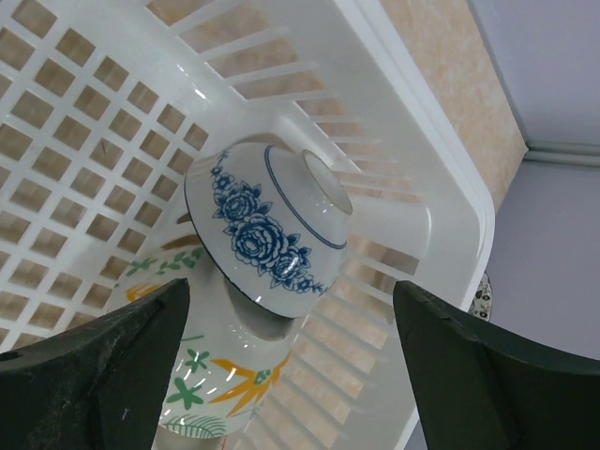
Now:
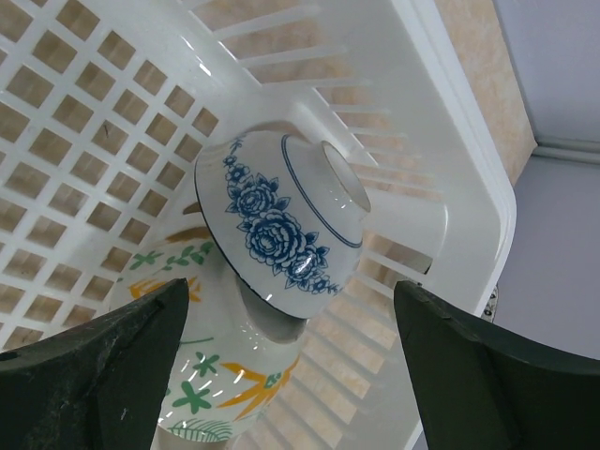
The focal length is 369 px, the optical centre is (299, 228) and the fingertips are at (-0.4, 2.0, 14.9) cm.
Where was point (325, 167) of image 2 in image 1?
[306, 174]
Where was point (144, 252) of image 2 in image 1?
[140, 260]
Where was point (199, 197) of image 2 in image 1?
[188, 205]
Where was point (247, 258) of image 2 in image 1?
[233, 260]
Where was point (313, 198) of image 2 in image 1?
[294, 202]
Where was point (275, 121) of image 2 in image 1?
[260, 133]
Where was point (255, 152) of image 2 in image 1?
[240, 162]
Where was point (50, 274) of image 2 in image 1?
[52, 282]
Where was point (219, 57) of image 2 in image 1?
[207, 77]
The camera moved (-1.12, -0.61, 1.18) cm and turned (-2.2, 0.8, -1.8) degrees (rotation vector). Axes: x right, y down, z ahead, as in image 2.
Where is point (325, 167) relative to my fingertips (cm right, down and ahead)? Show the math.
In image 1: (306, 174)
Lens distortion: small
Without the rotation = (306, 174) rotated by (2.2, -0.8, 1.8) degrees = (303, 160)
Shift in x = 303 - 325 = -22 px
Pixels from centre = 303 - 299 = 4 px
Depth = (focal length * move right - pixels from centre * move ahead) / shift = (369 * (-1.12) - 4 * 1.18) / (-22) = (-413.28 - 4.72) / (-22) = -418 / (-22) = 19.0 cm
Right of the camera = (x - centre x) * depth / focal length = (325 - 299) * 19.0 / 369 = 1.3 cm
Down from the camera = (y - centre y) * depth / focal length = (167 - 228) * 19.0 / 369 = -3.1 cm
Offset = (right, down, depth) - fingertips = (1.3, -3.1, 19.0) - (-0.4, 2.0, 14.9) = (1.7, -5.1, 4.1) cm
Would the fingertips close on that exact spot? no
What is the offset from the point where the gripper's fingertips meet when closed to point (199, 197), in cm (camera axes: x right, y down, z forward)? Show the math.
In image 1: (188, 205)
Lens distortion: small
Without the rotation = (188, 205) rotated by (2.2, -0.8, 1.8) degrees = (183, 187)
Shift in x = 183 - 199 = -16 px
Pixels from centre = 183 - 299 = -116 px
Depth = (focal length * move right - pixels from centre * move ahead) / shift = (369 * (-1.12) - (-116) * 1.18) / (-16) = (-413.28 - (-136.88)) / (-16) = -276.4 / (-16) = 17.3 cm
Right of the camera = (x - centre x) * depth / focal length = (199 - 299) * 17.3 / 369 = -4.7 cm
Down from the camera = (y - centre y) * depth / focal length = (197 - 228) * 17.3 / 369 = -1.5 cm
Offset = (right, down, depth) - fingertips = (-4.7, -1.5, 17.3) - (-0.4, 2.0, 14.9) = (-4.3, -3.5, 2.4) cm
Would the fingertips close on that exact spot? no
